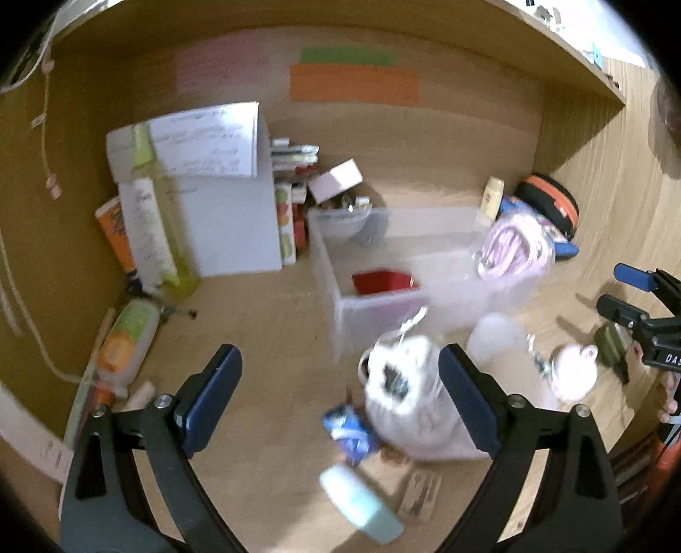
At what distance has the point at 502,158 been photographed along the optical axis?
42.6 cm

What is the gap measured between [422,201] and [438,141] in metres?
0.121

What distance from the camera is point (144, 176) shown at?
19.6 centimetres

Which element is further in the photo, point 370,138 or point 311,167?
point 370,138

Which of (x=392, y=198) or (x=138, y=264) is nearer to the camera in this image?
(x=138, y=264)

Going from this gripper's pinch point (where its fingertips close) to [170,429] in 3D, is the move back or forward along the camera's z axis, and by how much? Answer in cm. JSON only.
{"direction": "back", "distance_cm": 7.7}

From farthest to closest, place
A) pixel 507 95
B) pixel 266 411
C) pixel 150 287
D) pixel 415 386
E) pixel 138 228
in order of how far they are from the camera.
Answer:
pixel 507 95 > pixel 150 287 > pixel 138 228 > pixel 266 411 > pixel 415 386

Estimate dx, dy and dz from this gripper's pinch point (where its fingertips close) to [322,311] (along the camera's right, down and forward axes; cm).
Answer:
(-1.9, 0.5, 15.3)

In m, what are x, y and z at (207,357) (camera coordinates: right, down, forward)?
(-0.131, 0.082, 0.226)

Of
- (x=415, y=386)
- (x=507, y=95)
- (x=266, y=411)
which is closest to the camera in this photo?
(x=415, y=386)

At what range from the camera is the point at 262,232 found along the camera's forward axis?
308 millimetres

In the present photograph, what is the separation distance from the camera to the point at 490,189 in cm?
42.8

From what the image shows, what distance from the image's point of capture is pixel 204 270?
32.1 centimetres

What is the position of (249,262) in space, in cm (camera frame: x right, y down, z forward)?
(-11.8, -1.7, 32.8)

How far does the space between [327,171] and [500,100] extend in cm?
37.8

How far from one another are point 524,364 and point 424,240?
0.790 feet

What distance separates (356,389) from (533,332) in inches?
9.08

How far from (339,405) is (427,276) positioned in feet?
0.695

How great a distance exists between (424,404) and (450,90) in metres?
0.462

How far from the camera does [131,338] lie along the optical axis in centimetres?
20.1

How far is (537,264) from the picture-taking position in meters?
0.238

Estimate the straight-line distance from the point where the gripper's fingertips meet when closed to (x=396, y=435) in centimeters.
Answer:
7.9

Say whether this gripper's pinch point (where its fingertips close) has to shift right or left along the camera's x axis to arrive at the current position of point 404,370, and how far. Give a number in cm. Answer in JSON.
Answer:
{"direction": "right", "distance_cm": 4.4}

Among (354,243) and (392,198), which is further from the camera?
(392,198)

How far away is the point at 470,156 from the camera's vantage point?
1.374 ft

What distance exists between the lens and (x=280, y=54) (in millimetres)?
270

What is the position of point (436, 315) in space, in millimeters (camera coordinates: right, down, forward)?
(87, 36, 225)
